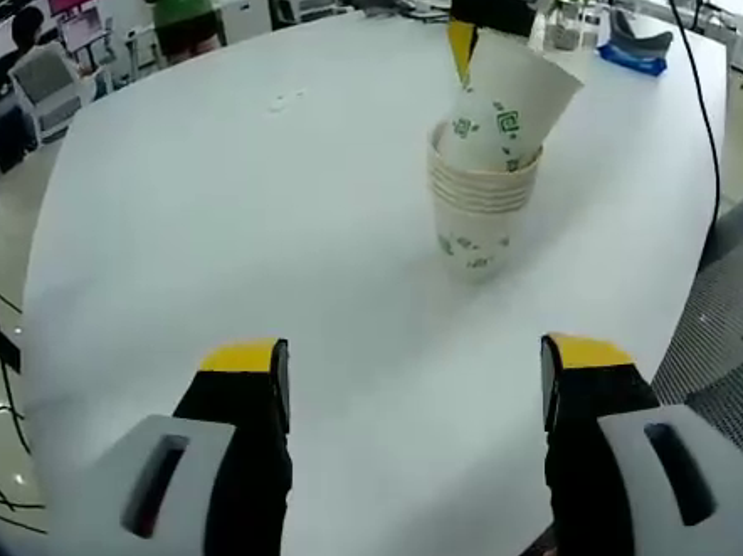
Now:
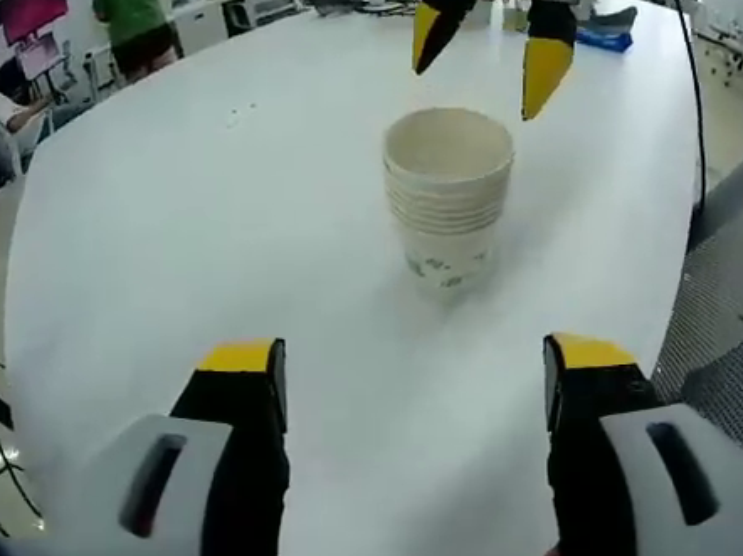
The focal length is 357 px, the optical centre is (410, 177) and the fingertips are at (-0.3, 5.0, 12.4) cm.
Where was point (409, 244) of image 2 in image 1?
[442, 224]
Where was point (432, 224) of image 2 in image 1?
[464, 201]
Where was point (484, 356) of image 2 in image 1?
[501, 344]
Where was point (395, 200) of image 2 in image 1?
[436, 177]
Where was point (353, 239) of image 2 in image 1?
[386, 226]
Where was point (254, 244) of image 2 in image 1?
[288, 224]
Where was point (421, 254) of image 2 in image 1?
[452, 232]
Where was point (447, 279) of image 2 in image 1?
[474, 260]
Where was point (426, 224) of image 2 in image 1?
[459, 200]
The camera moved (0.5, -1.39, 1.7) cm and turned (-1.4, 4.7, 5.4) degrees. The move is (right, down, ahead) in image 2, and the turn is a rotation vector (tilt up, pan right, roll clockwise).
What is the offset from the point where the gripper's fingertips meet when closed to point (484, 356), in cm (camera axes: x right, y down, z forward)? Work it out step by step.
Same point in image 1: (501, 344)
Lens distortion: too large to triangulate
Depth by eye ≈ 21.5 cm
Right of the camera ≈ 5.0 cm
Down from the camera ≈ 12.1 cm
From the fingertips = (right, down, depth) - fingertips = (5.0, 12.1, 21.5) - (-0.3, 5.0, 12.4) = (5.3, 7.1, 9.1) cm
Would closing now pinch that exact spot? no
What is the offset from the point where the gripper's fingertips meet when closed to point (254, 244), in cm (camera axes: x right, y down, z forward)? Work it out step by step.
Same point in image 1: (288, 224)
Lens distortion: too large to triangulate
Depth by eye ≈ 30.5 cm
Right of the camera ≈ -14.5 cm
Down from the camera ≈ 6.2 cm
From the fingertips = (right, down, depth) - fingertips = (-14.5, 6.2, 30.5) - (-0.3, 5.0, 12.4) = (-14.2, 1.2, 18.1) cm
Would closing now pinch that exact spot? no
